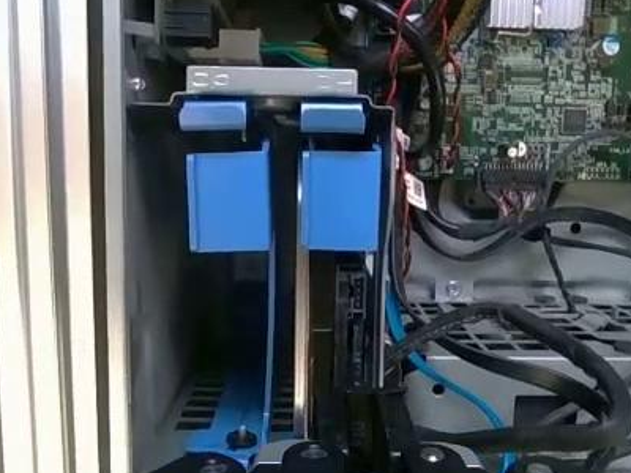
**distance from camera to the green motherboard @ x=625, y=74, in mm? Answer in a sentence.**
The distance between the lens and the green motherboard @ x=625, y=74 is 301 millimeters.

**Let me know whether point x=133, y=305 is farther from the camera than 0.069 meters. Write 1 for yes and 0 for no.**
1

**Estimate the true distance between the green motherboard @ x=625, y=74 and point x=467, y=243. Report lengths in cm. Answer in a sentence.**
The distance from the green motherboard @ x=625, y=74 to point x=467, y=243 is 11.1 centimeters.

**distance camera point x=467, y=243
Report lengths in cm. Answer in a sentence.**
The camera sees point x=467, y=243 at a depth of 31.7 centimeters.

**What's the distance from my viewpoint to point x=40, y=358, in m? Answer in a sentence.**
The distance between the lens and point x=40, y=358 is 0.321 meters.

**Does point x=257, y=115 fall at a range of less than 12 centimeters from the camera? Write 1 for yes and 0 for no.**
0

